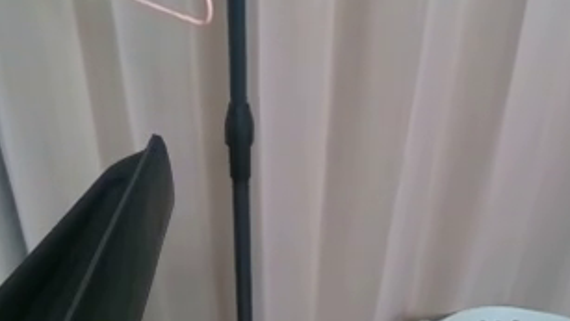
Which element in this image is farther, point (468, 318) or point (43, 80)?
point (468, 318)

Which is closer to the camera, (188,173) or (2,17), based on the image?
(2,17)

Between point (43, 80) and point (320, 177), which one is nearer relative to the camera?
point (43, 80)

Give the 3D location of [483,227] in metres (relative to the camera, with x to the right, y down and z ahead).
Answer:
(0.347, 0.117, 1.028)

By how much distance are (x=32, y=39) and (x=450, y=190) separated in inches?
26.71

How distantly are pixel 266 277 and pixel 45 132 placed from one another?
0.41m

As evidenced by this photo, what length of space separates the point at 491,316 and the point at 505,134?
1.407 ft

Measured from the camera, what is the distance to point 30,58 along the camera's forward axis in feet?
2.86

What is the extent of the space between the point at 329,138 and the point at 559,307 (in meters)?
0.58

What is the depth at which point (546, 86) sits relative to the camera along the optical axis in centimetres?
89.4

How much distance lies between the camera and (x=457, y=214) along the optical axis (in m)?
1.04

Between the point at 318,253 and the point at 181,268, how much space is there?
249mm

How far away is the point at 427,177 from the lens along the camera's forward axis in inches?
39.22

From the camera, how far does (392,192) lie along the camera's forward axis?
0.97 meters

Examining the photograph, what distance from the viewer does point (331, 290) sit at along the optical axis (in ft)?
3.77

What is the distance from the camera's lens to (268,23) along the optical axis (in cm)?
82.3

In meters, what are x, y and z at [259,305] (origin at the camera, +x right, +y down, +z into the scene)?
(-0.045, 0.258, 1.076)

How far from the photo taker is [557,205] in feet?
3.34

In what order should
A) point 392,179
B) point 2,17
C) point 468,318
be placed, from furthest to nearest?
point 468,318
point 392,179
point 2,17

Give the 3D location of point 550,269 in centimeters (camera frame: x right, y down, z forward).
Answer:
(50.1, 20.7, 109.5)

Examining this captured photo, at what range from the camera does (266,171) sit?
3.064 ft

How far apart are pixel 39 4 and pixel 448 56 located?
56.9cm

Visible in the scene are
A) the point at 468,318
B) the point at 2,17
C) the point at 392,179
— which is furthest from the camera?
the point at 468,318
